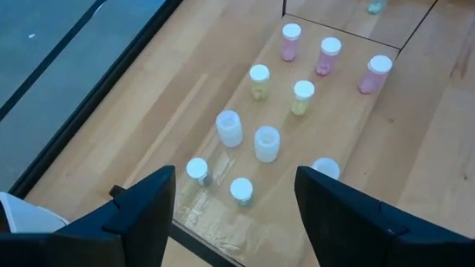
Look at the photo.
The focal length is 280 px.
Q1. Q: lateral offset of the small pale whitish plastic bottle at [304, 87] from the end effector's fingertips.
A1. Right: 11.5 centimeters.

Q2. Does the TCP fall short of the small pale whitish plastic bottle at [304, 87] after 20 centimeters along its heading?
A2. Yes.

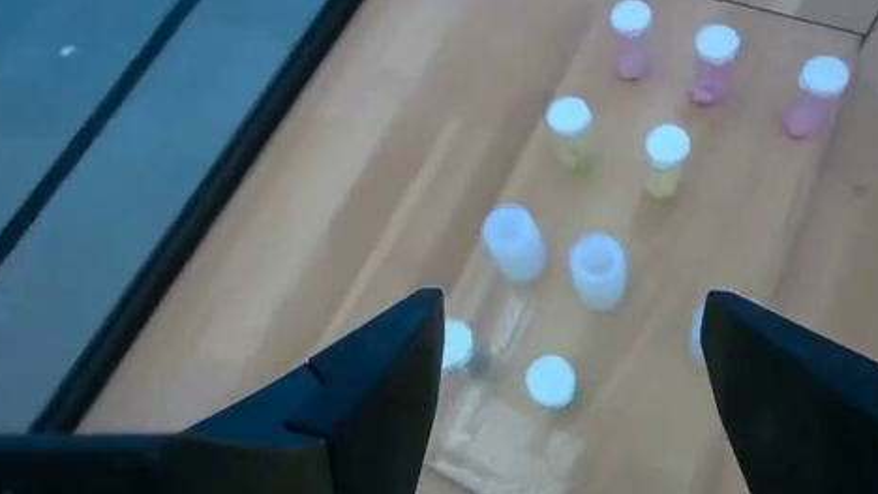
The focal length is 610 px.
Q3. Does the TCP fall short of the small pale whitish plastic bottle at [569, 115] after 20 centimeters along its heading?
A3. Yes.

